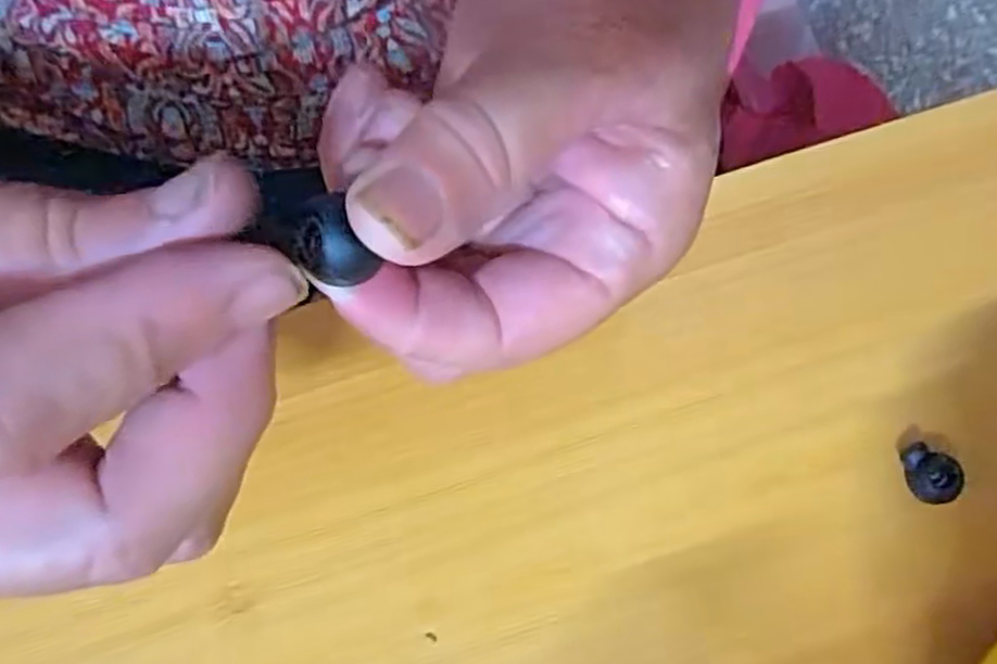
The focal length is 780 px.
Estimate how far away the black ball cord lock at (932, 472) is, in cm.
24.2
